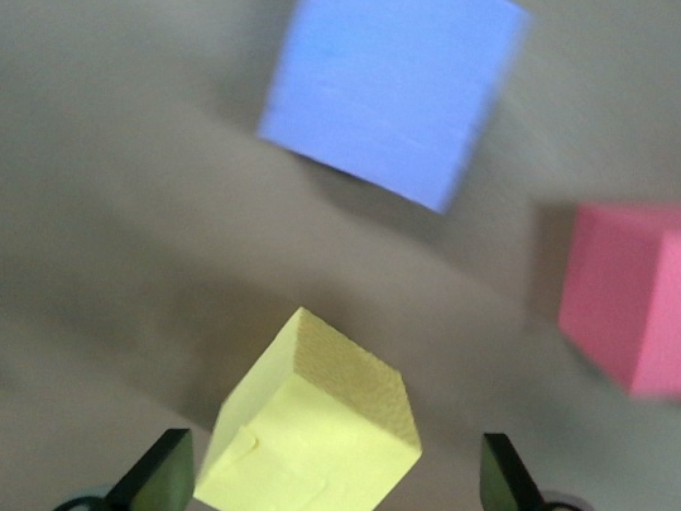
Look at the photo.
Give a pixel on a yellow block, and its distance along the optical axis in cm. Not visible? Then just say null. (x=308, y=438), 17 cm
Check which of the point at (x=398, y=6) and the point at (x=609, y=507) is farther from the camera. The point at (x=609, y=507) is farther.
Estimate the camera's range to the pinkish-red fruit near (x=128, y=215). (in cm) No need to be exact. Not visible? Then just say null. null
